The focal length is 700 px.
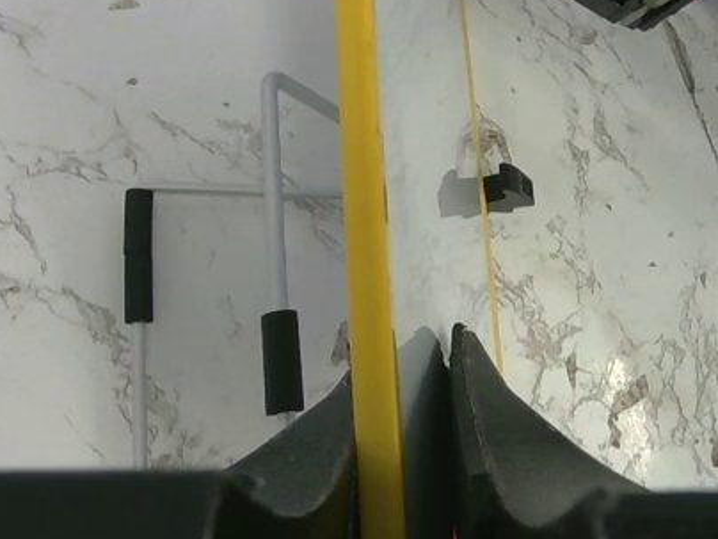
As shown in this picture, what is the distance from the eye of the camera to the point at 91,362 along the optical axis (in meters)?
0.274

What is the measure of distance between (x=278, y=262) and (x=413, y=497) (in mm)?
210

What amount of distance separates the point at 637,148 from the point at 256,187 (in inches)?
8.20

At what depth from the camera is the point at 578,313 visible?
1.089 ft

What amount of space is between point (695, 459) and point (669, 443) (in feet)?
0.055

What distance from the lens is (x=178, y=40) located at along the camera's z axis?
320 millimetres

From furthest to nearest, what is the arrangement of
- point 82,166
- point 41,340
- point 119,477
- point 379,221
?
1. point 82,166
2. point 41,340
3. point 379,221
4. point 119,477

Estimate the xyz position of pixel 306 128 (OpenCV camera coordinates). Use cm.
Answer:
(-2.3, -6.4, 32.3)

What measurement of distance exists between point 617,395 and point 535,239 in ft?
0.280

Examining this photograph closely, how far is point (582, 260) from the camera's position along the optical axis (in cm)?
34.1

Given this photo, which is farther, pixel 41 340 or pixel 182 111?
pixel 182 111

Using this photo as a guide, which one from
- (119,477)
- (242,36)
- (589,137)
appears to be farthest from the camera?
(589,137)

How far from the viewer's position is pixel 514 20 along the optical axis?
1.222ft

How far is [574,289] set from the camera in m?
0.335

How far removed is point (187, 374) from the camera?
28.1 cm

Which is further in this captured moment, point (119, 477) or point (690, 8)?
point (690, 8)

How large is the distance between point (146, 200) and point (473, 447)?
0.776ft

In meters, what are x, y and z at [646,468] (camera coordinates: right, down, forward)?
(0.136, 0.094, 0.318)

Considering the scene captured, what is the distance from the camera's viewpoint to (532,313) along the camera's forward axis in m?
0.326

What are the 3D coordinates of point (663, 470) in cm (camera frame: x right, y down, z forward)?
(14.6, 9.6, 32.0)

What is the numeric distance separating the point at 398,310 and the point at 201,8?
0.883 ft

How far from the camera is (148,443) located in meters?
0.271
